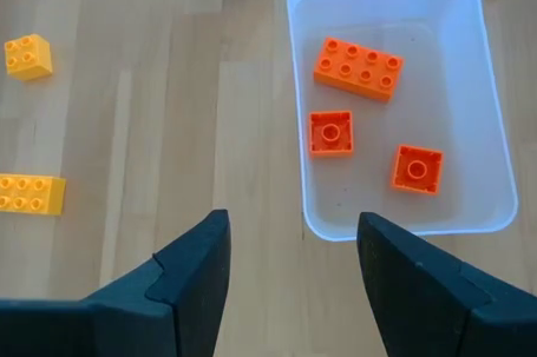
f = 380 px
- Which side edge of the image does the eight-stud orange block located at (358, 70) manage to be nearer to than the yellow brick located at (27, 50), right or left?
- right
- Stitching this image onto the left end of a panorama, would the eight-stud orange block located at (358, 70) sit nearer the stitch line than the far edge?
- yes
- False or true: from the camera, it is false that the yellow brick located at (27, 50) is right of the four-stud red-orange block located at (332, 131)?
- true
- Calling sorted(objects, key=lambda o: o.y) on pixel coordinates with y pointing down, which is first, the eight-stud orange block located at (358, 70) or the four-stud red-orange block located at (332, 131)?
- the eight-stud orange block
